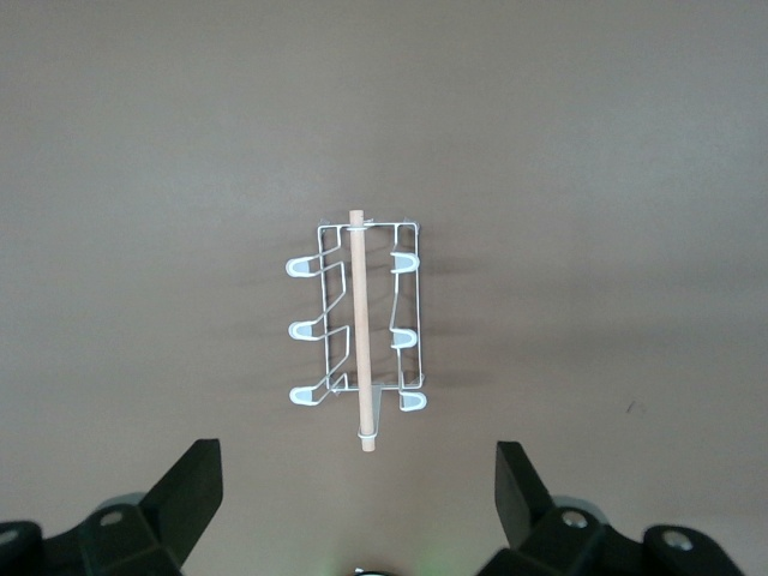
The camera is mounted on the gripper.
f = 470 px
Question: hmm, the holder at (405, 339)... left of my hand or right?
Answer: Right

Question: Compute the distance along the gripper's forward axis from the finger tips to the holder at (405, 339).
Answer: Approximately 31.8 cm

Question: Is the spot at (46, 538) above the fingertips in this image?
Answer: No

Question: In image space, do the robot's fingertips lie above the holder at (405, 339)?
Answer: No

